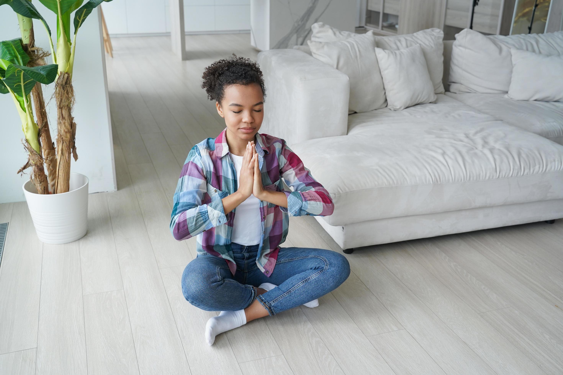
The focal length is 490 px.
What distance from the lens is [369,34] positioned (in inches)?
111

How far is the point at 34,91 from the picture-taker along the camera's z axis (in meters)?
2.01

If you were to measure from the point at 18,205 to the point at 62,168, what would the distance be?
1.98 feet

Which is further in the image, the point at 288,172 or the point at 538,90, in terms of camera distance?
the point at 538,90

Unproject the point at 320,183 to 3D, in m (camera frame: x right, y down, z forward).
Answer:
(0.14, -0.01, 1.71)

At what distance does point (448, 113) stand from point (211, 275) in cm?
176

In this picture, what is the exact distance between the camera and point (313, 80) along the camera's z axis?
7.69ft

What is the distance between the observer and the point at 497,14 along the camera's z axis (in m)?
5.02

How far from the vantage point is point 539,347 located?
1.56 meters

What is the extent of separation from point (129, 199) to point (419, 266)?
147 cm

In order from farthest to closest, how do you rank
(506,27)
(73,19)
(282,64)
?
(506,27) → (282,64) → (73,19)

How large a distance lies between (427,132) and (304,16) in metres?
4.25

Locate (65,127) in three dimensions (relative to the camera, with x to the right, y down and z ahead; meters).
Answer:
(-0.86, -0.24, 1.96)

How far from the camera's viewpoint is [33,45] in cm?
195

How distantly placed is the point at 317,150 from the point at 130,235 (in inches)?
36.3

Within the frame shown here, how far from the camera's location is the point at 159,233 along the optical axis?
222 cm

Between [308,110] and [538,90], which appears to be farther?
[538,90]

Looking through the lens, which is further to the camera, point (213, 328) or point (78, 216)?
point (78, 216)

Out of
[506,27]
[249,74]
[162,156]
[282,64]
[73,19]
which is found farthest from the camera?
[506,27]

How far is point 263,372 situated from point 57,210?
1146 millimetres

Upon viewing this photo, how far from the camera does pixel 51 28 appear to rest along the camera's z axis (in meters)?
2.26

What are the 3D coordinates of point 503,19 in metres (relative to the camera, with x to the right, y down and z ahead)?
(2.24, -1.70, 4.95)

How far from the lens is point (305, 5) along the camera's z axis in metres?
6.12
